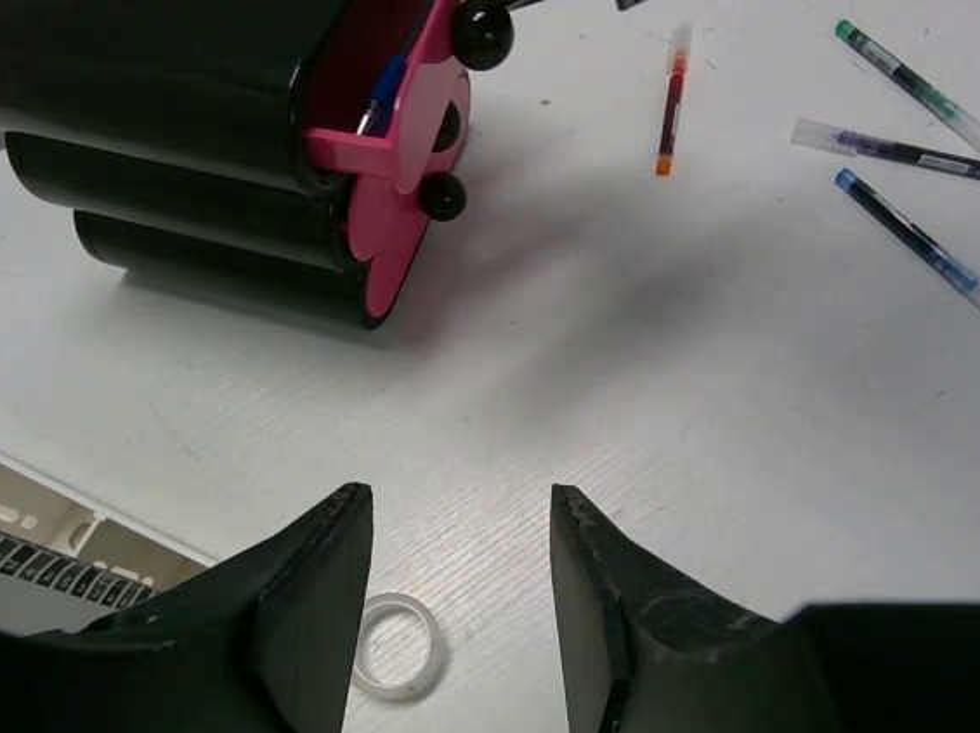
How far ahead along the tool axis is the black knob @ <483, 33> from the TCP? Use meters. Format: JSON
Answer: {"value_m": 0.245}
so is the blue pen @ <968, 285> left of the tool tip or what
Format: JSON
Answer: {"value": false}
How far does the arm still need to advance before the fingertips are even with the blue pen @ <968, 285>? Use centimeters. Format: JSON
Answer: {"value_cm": 24.9}
